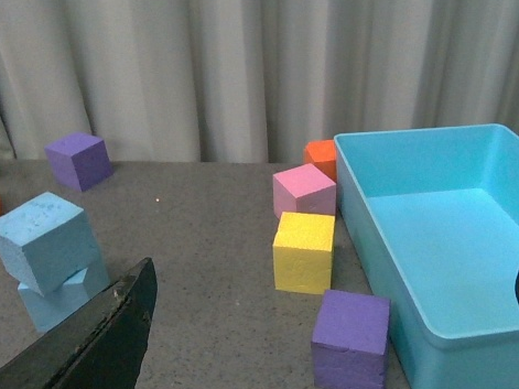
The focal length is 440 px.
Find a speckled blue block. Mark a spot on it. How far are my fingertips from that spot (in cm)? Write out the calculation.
Where the fingertips would meet: at (326, 270), depth ≈ 10.0 cm
Speckled blue block: at (44, 240), depth ≈ 37.1 cm
Ahead = object depth - fingertip depth = 37.1 - 10.0 = 27.1 cm
Right of the fingertips ≈ -21.8 cm
Down from the fingertips ≈ 3.6 cm
Total distance = √(ahead² + right² + down²) = √(27.1² + (-21.8)² + 3.6²) = 35.0 cm
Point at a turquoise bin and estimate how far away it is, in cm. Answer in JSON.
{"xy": [446, 207], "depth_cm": 59.7}
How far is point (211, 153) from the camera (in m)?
0.742
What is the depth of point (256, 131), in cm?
69.1
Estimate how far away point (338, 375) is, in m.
0.355
